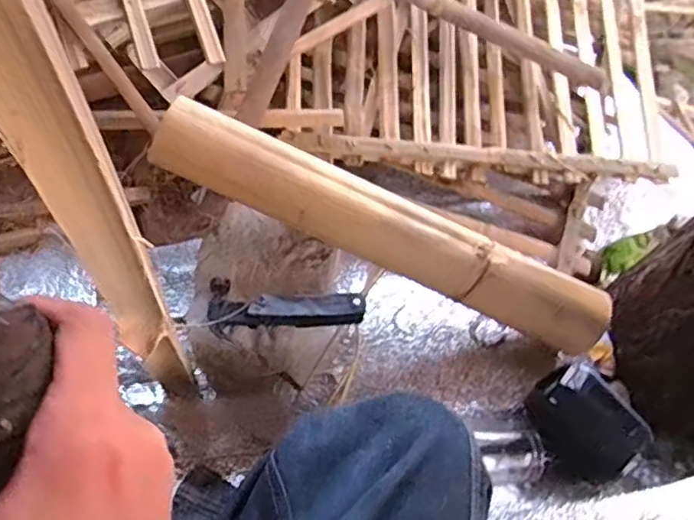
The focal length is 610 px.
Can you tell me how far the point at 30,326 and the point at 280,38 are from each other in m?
0.577

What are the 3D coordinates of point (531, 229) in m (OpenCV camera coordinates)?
(0.232, -0.038, 0.789)

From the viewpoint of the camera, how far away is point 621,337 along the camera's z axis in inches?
27.85

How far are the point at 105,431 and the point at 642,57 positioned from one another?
87.3 cm

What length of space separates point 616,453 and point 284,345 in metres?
0.343

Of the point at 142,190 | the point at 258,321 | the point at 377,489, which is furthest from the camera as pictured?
the point at 142,190

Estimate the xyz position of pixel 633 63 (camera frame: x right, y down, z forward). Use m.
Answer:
(0.383, -0.264, 0.846)

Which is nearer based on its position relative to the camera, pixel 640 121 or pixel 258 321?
pixel 258 321

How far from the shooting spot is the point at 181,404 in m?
0.660

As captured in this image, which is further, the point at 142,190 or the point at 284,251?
the point at 142,190

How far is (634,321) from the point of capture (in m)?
0.685

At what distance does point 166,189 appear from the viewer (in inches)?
32.40

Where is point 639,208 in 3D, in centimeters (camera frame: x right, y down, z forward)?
(39.5, -7.0, 85.7)

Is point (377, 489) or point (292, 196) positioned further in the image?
point (292, 196)

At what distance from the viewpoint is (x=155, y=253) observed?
74.3cm

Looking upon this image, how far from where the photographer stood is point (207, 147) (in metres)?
0.598

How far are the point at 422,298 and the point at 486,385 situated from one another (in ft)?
0.409

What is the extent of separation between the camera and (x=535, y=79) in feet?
2.618

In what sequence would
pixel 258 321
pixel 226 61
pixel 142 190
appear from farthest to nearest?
1. pixel 142 190
2. pixel 226 61
3. pixel 258 321

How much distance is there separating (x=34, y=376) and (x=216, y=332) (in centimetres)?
43.2

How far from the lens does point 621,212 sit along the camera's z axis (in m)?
0.850

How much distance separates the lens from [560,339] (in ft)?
2.178

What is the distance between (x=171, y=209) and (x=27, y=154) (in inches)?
20.36
